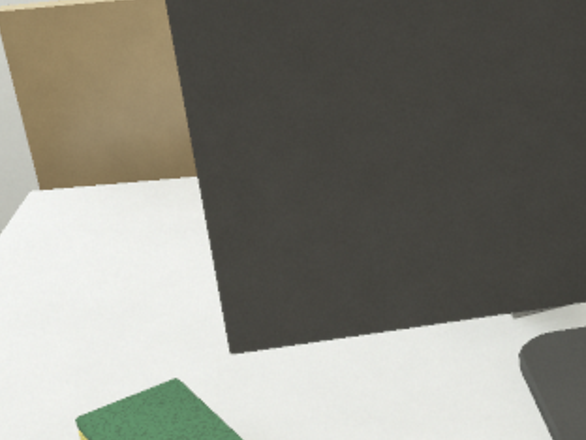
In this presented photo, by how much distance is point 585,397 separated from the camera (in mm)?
585

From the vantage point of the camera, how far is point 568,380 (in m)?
0.601

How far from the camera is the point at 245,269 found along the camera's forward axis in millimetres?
527

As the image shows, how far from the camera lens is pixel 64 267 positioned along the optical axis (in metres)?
0.842
